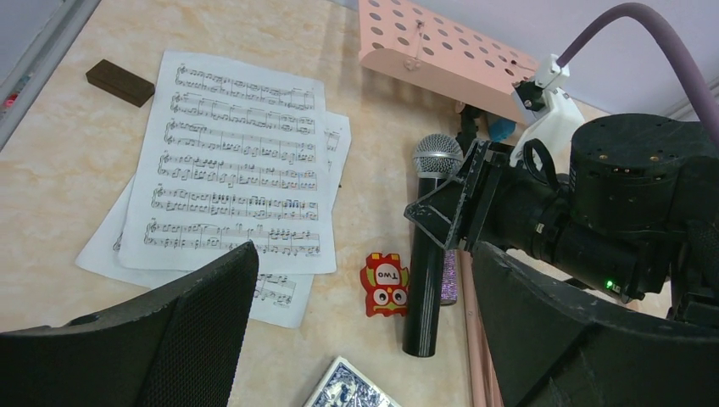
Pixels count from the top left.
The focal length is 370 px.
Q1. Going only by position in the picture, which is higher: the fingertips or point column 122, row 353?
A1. In the picture, the fingertips appear higher than point column 122, row 353.

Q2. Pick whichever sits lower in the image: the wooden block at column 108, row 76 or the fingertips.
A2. The fingertips are lower in the image.

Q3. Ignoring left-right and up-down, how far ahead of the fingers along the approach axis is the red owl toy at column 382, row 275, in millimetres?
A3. 123mm more.

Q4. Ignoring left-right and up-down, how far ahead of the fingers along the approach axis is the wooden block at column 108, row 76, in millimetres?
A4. 287mm more.

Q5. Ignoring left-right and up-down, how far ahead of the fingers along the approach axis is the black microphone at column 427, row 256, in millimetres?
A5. 128mm more.

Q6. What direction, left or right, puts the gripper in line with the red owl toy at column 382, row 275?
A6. From what I can see, right.

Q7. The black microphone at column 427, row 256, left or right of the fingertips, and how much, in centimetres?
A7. Something like 6.6cm right.

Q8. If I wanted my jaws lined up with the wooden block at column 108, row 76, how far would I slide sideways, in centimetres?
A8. Just about 28.7cm left.

